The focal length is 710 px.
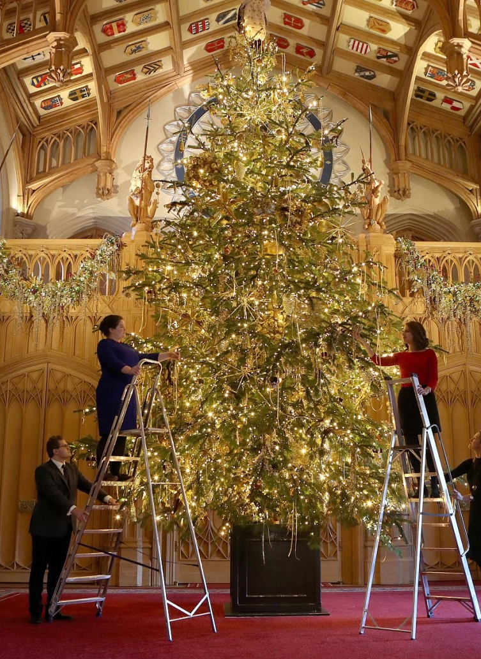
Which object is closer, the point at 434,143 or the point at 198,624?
the point at 198,624

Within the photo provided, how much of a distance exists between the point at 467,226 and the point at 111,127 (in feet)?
18.5

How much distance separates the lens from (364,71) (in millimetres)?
10832

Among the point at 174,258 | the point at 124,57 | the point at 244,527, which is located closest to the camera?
the point at 244,527

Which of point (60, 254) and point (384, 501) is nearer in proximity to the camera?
point (384, 501)

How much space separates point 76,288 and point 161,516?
3637mm

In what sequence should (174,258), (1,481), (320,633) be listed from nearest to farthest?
1. (320,633)
2. (174,258)
3. (1,481)

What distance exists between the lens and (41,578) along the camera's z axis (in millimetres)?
4500

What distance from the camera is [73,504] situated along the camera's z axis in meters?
4.73

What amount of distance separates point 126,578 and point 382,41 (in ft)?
25.9

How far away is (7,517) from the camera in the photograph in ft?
25.6

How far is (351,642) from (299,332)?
2150mm

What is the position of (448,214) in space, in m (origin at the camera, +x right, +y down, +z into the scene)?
(3.20, -1.78, 10.85)

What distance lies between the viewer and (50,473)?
4699 mm

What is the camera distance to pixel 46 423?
26.3 feet

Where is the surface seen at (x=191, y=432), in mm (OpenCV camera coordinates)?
(-362, 758, 5216)

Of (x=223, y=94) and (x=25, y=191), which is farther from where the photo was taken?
(x=25, y=191)

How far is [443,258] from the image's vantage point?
848 centimetres

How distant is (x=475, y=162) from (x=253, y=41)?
5480 millimetres

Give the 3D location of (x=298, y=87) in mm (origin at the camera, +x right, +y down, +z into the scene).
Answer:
(524, -2180, 6341)

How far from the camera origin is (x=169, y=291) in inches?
216

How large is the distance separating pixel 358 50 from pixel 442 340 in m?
4.85

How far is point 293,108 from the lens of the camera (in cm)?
592
